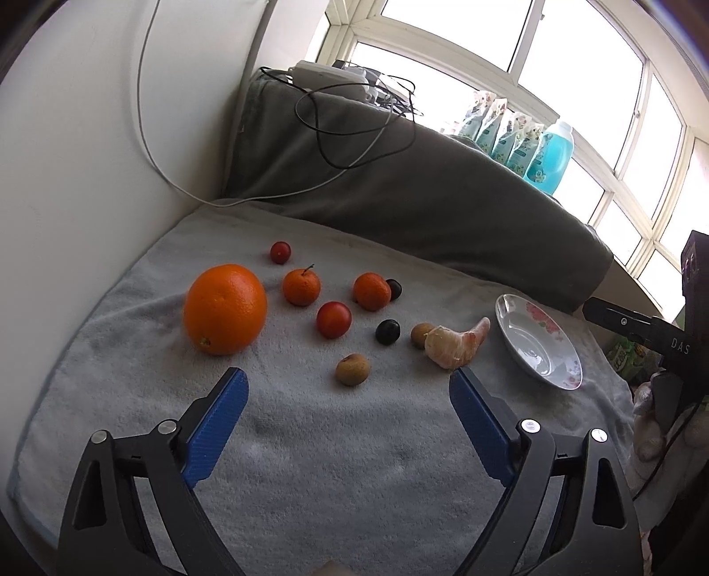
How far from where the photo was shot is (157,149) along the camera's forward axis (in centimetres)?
20.0

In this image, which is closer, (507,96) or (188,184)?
(188,184)

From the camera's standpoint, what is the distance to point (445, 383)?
0.792 ft

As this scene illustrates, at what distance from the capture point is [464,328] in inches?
12.54

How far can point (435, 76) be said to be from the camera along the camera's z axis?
2.718 ft

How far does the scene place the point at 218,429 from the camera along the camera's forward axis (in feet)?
0.26

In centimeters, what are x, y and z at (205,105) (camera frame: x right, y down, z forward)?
(-18.1, -23.9, 24.7)

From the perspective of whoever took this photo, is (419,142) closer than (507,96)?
Yes

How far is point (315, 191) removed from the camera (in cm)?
41.0

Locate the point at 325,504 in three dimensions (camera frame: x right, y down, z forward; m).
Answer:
(-0.014, 0.128, 0.130)

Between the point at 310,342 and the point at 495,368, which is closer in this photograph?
the point at 310,342

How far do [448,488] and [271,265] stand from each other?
10.87 inches

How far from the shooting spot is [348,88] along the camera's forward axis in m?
0.33

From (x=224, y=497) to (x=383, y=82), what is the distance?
58.7cm

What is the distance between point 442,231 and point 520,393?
28.6cm

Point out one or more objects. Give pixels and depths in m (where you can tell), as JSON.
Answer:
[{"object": "floral plate", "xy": [538, 341], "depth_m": 0.346}, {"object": "grey towel", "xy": [310, 465], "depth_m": 0.149}, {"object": "small red cherry", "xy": [279, 251], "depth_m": 0.295}, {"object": "red tomato", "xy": [333, 319], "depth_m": 0.238}, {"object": "white wall", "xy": [89, 155]}, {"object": "peeled pomelo segment", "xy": [457, 346], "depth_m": 0.245}]

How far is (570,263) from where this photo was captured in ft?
1.45

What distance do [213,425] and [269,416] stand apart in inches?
3.97
